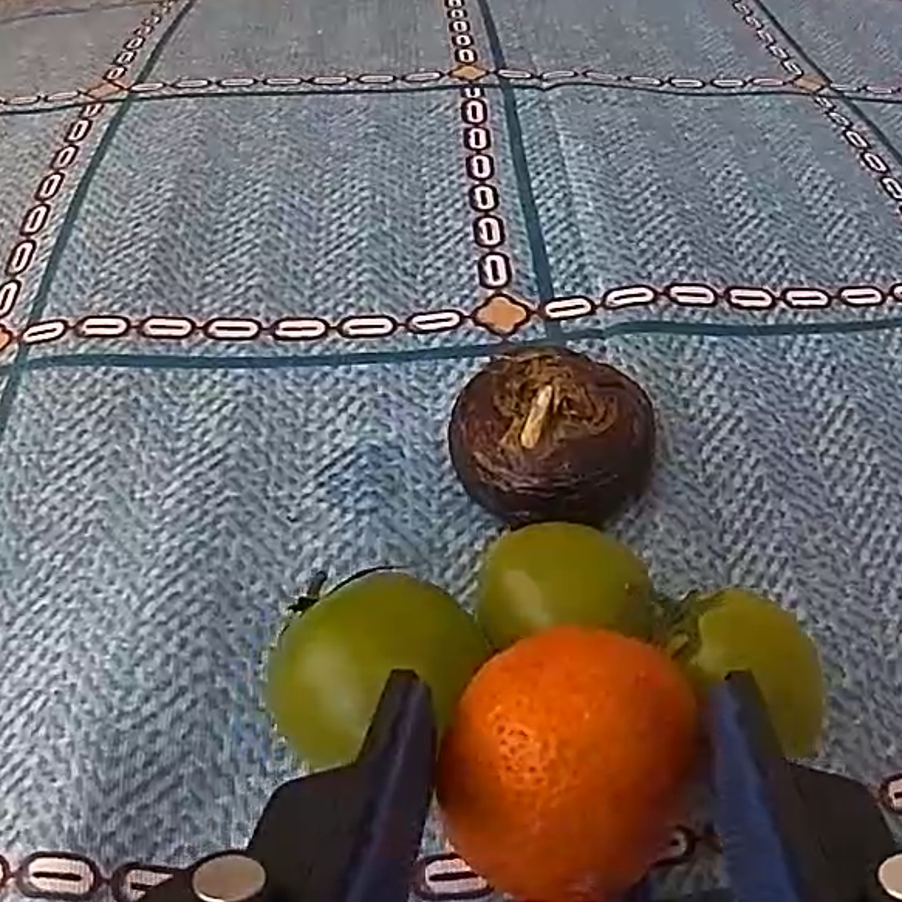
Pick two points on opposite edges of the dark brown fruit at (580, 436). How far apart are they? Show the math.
True span: about 4.0 cm
Opposite edges: (446, 436), (658, 436)
Apparent span = 658 - 446 = 212 px
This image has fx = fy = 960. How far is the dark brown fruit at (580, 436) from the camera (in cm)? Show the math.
Distance from the camera = focal length * true span / apparent span = 960 * 4.0 / 212 = 18.1 cm
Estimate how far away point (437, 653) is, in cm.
13.4
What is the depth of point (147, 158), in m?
0.251
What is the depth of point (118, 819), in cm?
13.3
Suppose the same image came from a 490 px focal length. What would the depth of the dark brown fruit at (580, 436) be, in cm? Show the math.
Distance from the camera = focal length * true span / apparent span = 490 * 4.0 / 212 = 9.2 cm
